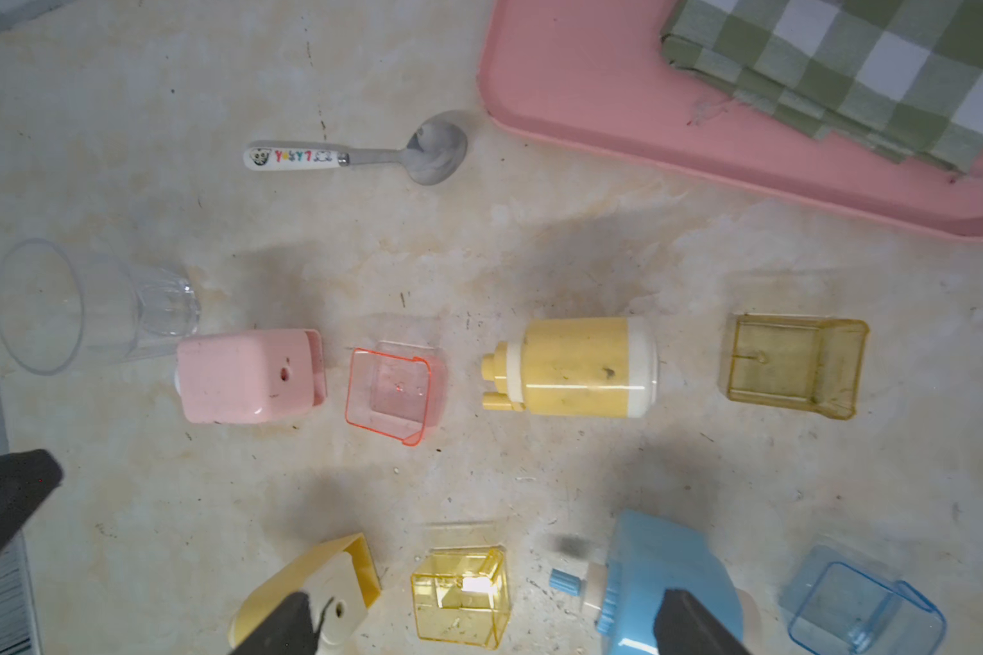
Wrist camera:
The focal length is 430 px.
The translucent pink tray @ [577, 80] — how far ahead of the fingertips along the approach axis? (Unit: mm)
Approximately 245 millimeters.
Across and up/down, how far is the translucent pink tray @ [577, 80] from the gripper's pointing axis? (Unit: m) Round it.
You'd move 0.05 meters right and 0.10 meters up.
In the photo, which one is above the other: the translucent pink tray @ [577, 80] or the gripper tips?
In the photo, the translucent pink tray @ [577, 80] is above the gripper tips.
